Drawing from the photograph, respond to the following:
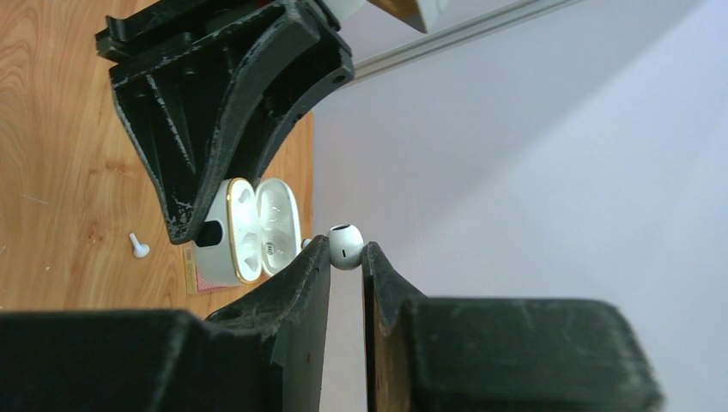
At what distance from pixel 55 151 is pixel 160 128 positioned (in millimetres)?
317

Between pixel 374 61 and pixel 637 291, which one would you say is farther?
pixel 374 61

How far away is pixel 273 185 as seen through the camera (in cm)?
20.0

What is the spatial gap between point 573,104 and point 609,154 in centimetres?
10.9

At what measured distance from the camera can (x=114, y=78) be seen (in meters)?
0.169

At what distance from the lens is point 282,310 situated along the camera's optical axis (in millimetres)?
80

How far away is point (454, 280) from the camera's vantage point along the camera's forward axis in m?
0.644

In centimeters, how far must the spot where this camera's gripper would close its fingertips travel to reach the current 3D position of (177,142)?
9.5

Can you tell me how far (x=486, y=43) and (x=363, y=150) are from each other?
1.100ft

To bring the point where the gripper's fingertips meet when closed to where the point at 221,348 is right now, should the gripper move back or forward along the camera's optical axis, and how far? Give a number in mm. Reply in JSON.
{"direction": "back", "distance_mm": 104}

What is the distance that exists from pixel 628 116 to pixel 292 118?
0.626 metres

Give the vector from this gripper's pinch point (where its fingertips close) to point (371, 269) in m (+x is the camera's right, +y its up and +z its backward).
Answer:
(0.009, -0.001, 0.040)

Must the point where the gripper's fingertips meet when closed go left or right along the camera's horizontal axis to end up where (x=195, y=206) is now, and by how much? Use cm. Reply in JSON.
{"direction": "left", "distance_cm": 7.2}

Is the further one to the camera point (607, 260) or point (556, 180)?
point (556, 180)

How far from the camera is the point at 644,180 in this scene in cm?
56.2

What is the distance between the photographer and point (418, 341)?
1.30 inches

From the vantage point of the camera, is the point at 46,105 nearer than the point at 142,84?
No

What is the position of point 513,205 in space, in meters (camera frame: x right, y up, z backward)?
(0.266, -0.003, -0.636)

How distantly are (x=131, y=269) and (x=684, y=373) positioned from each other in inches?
28.26

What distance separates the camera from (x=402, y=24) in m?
0.788

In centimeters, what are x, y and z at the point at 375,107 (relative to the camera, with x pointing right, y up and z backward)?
(3.5, 21.8, -83.6)

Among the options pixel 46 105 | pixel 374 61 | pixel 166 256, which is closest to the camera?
pixel 46 105

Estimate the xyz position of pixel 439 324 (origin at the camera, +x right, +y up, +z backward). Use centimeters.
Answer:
(0.7, -1.1, -3.3)

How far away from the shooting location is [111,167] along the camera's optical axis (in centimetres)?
44.5

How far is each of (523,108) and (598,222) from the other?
24.2 cm

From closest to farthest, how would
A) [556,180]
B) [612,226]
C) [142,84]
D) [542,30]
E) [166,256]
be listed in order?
[142,84]
[166,256]
[612,226]
[556,180]
[542,30]

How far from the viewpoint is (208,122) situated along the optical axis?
0.559ft
